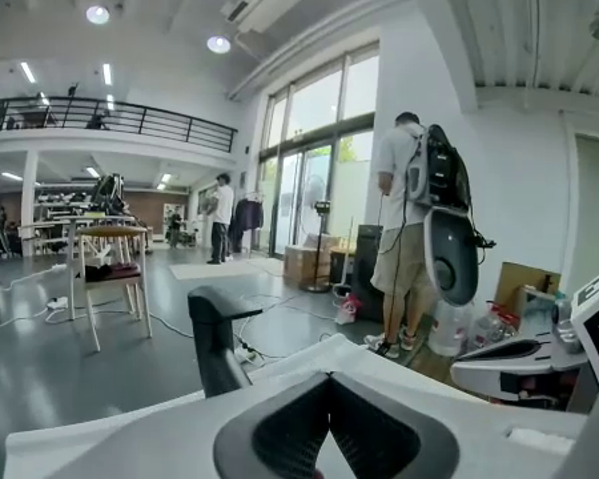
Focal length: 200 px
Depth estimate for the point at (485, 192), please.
roughly 151.8 centimetres
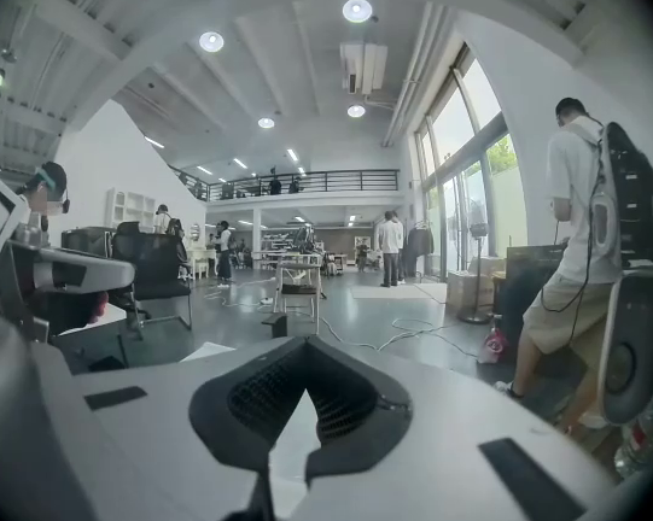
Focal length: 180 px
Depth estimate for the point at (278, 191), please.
roughly 605.2 centimetres
